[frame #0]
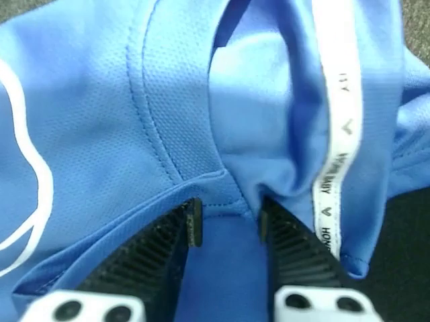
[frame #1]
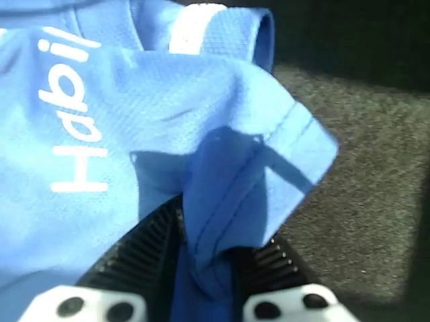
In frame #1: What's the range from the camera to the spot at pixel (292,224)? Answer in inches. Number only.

6.5

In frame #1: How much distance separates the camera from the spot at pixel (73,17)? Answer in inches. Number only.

5.2

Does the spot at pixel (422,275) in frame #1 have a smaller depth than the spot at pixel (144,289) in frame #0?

No.

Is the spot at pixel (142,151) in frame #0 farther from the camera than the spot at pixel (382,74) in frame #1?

No.

